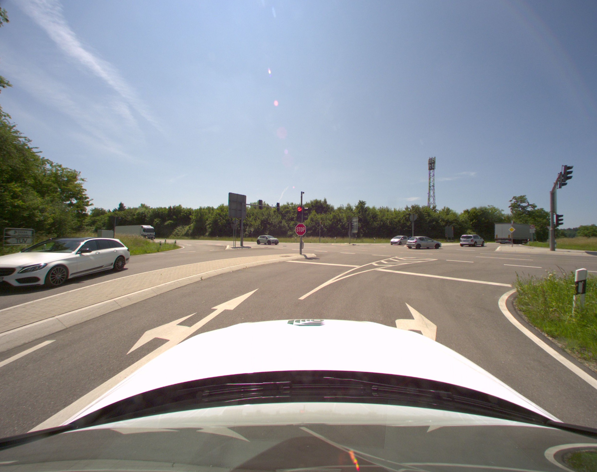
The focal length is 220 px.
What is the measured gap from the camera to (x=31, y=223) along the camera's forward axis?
14928 mm

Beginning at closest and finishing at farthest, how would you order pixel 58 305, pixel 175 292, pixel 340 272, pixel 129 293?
pixel 58 305 → pixel 129 293 → pixel 175 292 → pixel 340 272

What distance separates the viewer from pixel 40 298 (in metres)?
5.57

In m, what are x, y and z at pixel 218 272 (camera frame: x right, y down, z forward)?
(-3.32, 1.49, 8.80)

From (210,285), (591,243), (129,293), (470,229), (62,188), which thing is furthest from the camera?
(470,229)

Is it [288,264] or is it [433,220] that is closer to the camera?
[288,264]

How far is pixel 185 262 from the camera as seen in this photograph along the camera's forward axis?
41.5 ft

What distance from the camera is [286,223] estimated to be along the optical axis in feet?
215

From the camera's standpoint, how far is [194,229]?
226ft

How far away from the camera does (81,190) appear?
75.9ft

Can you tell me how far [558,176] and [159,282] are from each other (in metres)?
26.2

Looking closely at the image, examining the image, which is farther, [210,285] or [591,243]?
[591,243]

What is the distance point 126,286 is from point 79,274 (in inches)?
124

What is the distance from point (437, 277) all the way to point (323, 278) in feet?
14.8

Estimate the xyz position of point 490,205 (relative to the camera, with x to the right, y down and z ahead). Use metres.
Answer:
(62.45, -9.73, 74.27)

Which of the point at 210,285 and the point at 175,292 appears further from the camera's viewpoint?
the point at 210,285

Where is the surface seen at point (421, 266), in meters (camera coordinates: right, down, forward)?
(6.18, 1.64, 11.58)

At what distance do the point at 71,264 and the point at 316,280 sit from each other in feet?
26.3

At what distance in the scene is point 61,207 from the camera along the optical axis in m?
19.0

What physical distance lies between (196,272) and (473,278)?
10.4 metres

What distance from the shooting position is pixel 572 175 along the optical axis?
622 inches

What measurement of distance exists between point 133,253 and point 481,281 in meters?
14.6

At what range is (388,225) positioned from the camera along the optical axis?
60.6m
